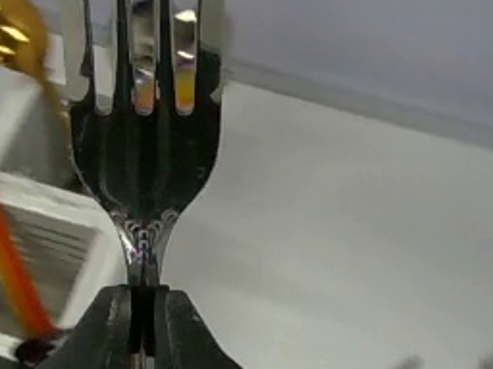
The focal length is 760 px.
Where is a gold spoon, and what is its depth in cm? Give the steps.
Position in the image: (8, 24)
Edges: (0, 62), (47, 33)
Span in the image = √((47 − 0)² + (62 − 33)²) = 55 px
Physical span ≈ 3.5 cm
Depth = focal length × physical span ÷ span in the image = 760 × 3.5 ÷ 55 = 48.4 cm
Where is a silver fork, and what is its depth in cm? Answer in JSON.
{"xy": [141, 158], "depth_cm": 13.1}
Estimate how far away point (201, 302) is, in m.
0.536
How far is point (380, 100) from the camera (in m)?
0.633
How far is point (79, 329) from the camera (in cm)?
11.6
